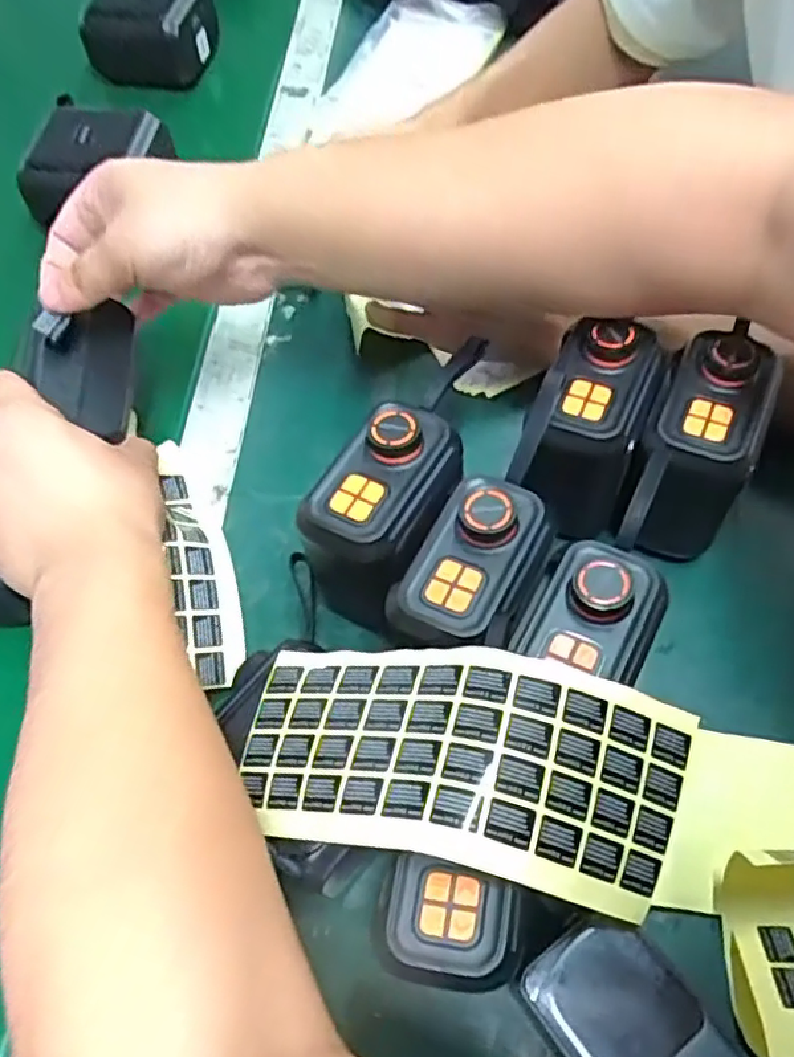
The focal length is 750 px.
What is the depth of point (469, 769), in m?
0.28
